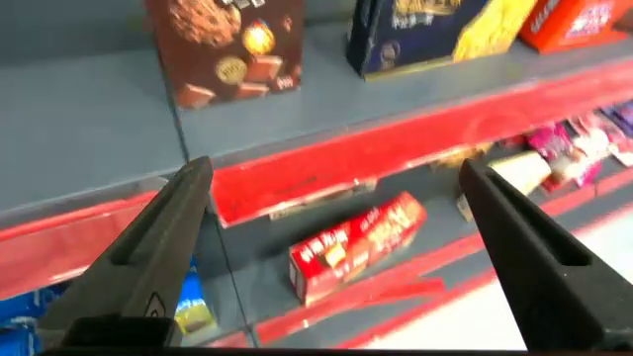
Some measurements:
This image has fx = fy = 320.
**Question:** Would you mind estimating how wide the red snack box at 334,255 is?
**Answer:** That'd be about 7.6 centimetres.

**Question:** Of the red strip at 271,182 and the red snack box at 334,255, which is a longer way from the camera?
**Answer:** The red snack box is further.

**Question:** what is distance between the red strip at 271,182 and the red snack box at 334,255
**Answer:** Just about 29.6 centimetres.

